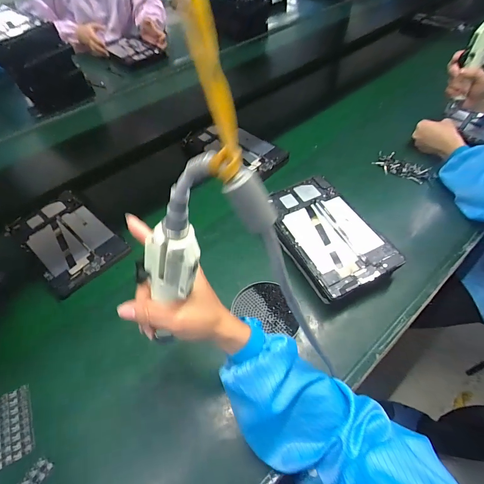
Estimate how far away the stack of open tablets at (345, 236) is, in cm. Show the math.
Endpoints: (290, 187), (366, 287)
True size ≈ 23.3 cm
Size in the image = √((366 − 290)² + (287 − 187)²) = 126 px
Focal length ≈ 300 px
Depth = focal length × true size ÷ size in the image = 300 × 23.3 ÷ 126 = 55.5 cm
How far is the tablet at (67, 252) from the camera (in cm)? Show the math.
Endpoints: (42, 207), (97, 275)
True size ≈ 18.0 cm
Size in the image = √((97 − 42)² + (275 − 207)²) = 87 px
Depth = focal length × true size ÷ size in the image = 300 × 18.0 ÷ 87 = 62.1 cm
